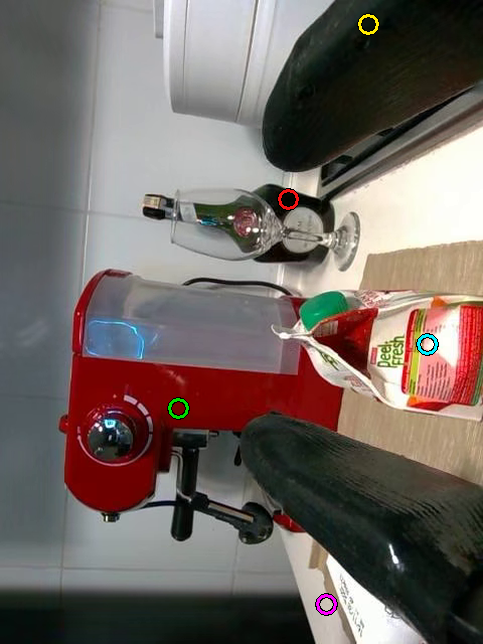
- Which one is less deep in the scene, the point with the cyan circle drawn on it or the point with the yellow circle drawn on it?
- The point with the yellow circle drawn on it.
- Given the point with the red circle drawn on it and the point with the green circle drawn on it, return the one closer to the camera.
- The point with the green circle drawn on it.
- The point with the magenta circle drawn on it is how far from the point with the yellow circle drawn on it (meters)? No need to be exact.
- 0.47 m.
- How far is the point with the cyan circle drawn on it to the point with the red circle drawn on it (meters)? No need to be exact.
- 0.31 m.
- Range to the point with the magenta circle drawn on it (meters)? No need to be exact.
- 0.40 m.
